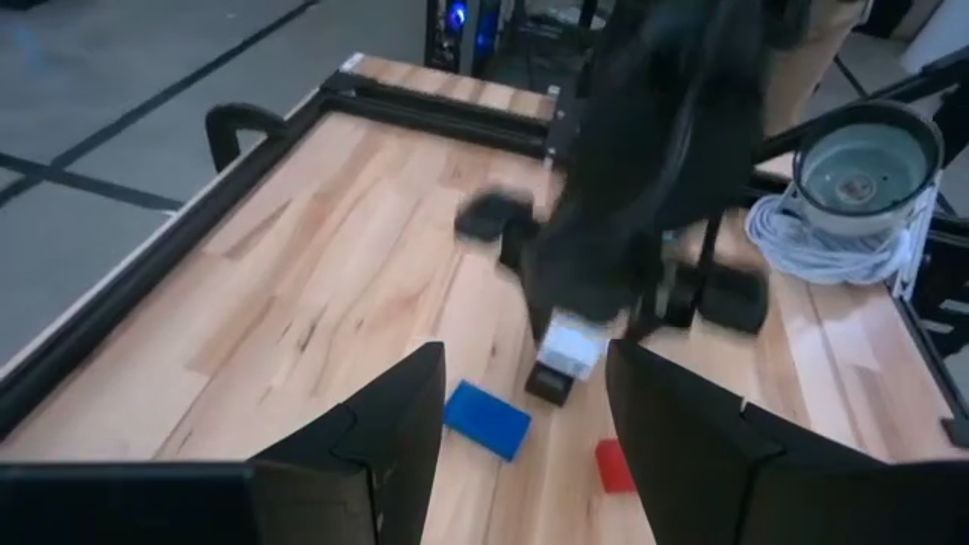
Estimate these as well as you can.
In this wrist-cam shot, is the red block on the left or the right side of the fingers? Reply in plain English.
The red block is positioned to the gripper's right.
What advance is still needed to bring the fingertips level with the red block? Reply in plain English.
Along the tool axis, the red block sits beyond the tool tip by 192 mm.
